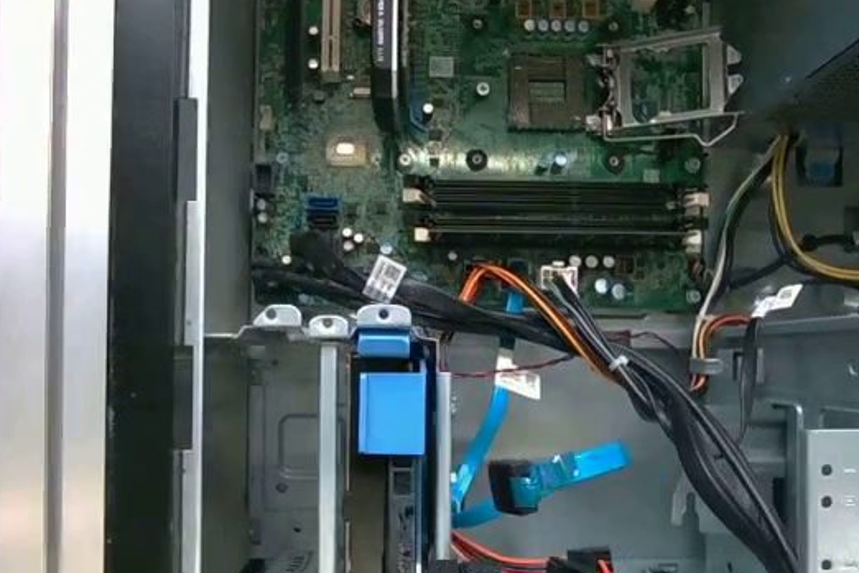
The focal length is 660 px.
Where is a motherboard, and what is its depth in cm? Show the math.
Position in the image: (450, 102)
Edges: (258, 108), (675, 126)
Size in pixels = √((675 - 258)² + (126 - 108)²) = 417 px
True size ≈ 22.1 cm
Depth = focal length · true size / size in pixels = 660 · 22.1 / 417 = 35.0 cm
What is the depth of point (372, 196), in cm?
35.2
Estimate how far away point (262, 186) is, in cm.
34.4
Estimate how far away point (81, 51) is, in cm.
37.2
